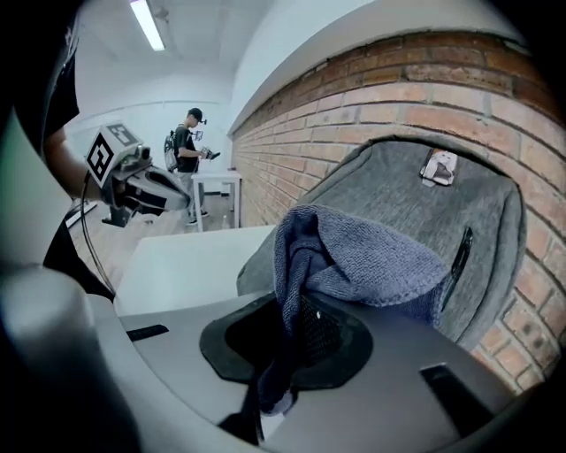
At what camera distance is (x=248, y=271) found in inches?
7.68

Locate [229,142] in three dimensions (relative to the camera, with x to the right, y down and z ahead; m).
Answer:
(-1.362, -1.886, 2.583)

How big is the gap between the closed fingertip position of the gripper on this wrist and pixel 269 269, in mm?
54

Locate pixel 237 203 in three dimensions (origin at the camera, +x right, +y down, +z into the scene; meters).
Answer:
(-0.709, -0.292, 1.728)

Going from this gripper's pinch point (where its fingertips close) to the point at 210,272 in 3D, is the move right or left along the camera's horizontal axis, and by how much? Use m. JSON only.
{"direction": "left", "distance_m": 0.192}

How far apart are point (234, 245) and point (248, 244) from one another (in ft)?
0.153

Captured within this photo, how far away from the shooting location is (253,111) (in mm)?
1012

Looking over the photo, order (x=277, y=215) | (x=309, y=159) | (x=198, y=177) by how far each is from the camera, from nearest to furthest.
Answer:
(x=309, y=159) < (x=277, y=215) < (x=198, y=177)

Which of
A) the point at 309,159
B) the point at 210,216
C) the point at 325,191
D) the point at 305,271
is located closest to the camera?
the point at 305,271

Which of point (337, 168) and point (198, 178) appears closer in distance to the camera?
point (337, 168)

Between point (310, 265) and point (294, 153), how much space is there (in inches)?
22.28

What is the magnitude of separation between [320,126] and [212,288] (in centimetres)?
58.1

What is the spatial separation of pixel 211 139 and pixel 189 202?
3290 millimetres

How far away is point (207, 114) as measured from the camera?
210.6 centimetres

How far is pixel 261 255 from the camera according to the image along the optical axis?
18.4cm

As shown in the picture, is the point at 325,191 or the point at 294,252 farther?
the point at 325,191

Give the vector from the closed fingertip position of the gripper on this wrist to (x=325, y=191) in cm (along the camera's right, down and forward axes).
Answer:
(6.0, -10.3, 8.4)

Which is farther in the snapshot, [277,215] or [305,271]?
[277,215]

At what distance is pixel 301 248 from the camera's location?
108mm

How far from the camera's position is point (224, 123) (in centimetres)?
234.4

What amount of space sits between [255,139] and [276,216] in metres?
0.820

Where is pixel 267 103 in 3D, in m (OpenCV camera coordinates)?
(-0.165, -0.897, 0.778)

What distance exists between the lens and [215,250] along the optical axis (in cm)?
37.3

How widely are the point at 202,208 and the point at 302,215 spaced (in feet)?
8.368

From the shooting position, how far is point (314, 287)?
0.323 feet

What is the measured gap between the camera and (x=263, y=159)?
87.9 cm

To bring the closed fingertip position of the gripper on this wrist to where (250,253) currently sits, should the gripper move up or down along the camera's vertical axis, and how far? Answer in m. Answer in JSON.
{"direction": "down", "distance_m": 0.033}
